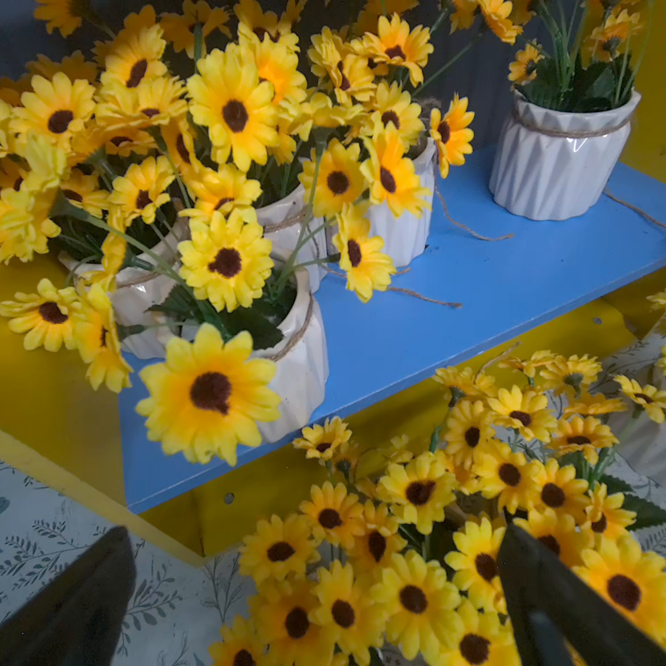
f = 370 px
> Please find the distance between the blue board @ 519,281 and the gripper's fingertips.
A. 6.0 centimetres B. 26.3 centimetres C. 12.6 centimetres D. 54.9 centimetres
B.
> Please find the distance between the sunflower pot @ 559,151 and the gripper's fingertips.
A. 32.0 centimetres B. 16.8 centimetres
A.
